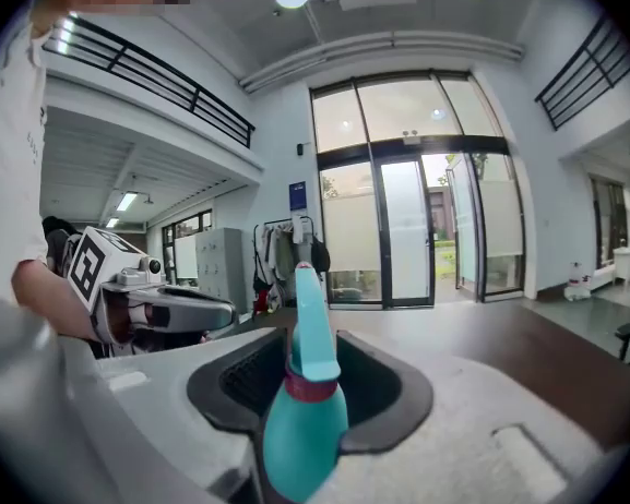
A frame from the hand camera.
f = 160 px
Operator: Estimate the distance from the camera to the surface at [261, 204].
Robot: around 2.70m
Operator: Is the surface at [441, 167] less than 5m out from the lens?
Robot: yes
Operator: If you measured from the camera, would the surface at [229, 189] or the surface at [183, 171] be closer?
Robot: the surface at [183, 171]
Operator: How far does the surface at [193, 166] lie from the point of view of this shot?
Robot: around 2.12m
Operator: I'd like the distance from the camera to the surface at [318, 180].
Robot: around 2.57m
Operator: From this vantage point, how far off is the surface at [412, 138]?
Robot: around 2.02m
Operator: How far off is the surface at [229, 189] from the surface at [193, 166]?
Robot: around 0.81m
Operator: Report the point-to-point distance between the surface at [261, 204] and the surface at [441, 167].
Robot: around 3.20m
